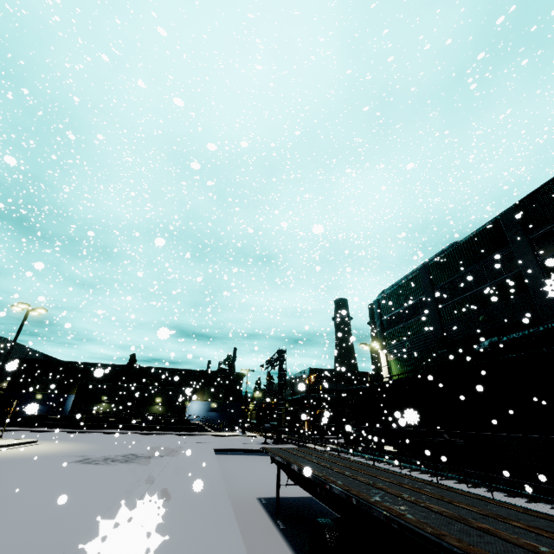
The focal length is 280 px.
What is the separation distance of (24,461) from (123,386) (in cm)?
3404

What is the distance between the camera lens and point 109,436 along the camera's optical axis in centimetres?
3278

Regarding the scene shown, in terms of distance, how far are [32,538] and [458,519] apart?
8.16 metres

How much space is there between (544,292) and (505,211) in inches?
231

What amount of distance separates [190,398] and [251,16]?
5856cm

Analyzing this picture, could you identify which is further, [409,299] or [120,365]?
[120,365]

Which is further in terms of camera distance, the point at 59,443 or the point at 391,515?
the point at 59,443

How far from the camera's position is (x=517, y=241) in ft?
56.9

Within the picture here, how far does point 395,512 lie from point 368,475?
2.77 m

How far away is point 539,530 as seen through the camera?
3012 millimetres

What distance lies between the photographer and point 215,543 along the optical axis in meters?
5.26

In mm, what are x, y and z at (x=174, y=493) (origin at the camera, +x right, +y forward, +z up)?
(-3159, 8531, -6678)

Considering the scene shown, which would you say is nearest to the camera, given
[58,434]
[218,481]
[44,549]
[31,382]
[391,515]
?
[391,515]

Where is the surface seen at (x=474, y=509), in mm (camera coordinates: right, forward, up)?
(2632, 3686, -3092)

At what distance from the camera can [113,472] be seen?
42.1 feet

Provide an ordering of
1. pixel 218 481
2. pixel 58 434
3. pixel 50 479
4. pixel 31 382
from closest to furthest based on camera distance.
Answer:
1. pixel 218 481
2. pixel 50 479
3. pixel 58 434
4. pixel 31 382

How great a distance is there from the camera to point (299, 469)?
21.4 feet

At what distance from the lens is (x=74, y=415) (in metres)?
39.4

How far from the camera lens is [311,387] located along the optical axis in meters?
49.6

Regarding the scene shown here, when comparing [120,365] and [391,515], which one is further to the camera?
[120,365]

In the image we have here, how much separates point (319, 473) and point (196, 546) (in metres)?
2.60

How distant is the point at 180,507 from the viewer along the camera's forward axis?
7.24 meters

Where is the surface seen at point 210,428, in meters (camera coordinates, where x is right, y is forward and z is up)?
(-11.92, 49.84, -27.18)
